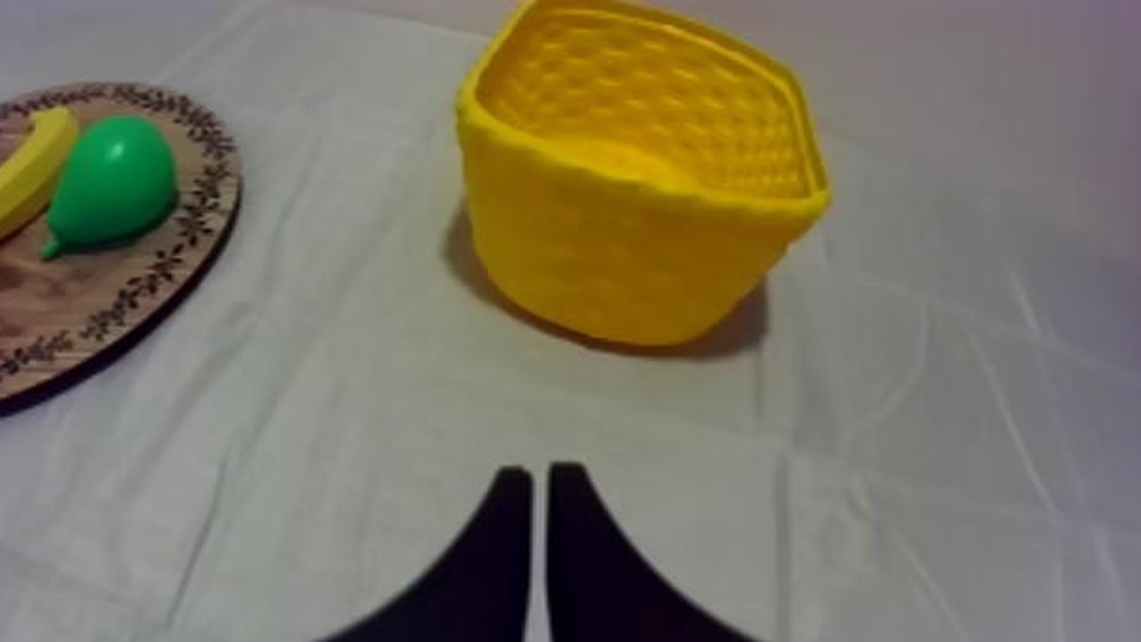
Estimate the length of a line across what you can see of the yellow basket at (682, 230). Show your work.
True size ≈ 16.0 cm
Opposite edges: (458, 108), (793, 239)
Size in pixels = √((793 - 458)² + (239 - 108)²) = 360 px
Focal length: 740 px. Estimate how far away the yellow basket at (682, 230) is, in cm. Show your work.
Distance = focal length × true size / size in pixels = 740 × 16.0 / 360 = 32.9 cm
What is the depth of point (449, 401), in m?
0.33
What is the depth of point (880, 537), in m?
0.33
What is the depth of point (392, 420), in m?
0.32
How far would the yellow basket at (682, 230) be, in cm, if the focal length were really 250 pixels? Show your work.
Distance = focal length × true size / size in pixels = 250 × 16.0 / 360 = 11.1 cm
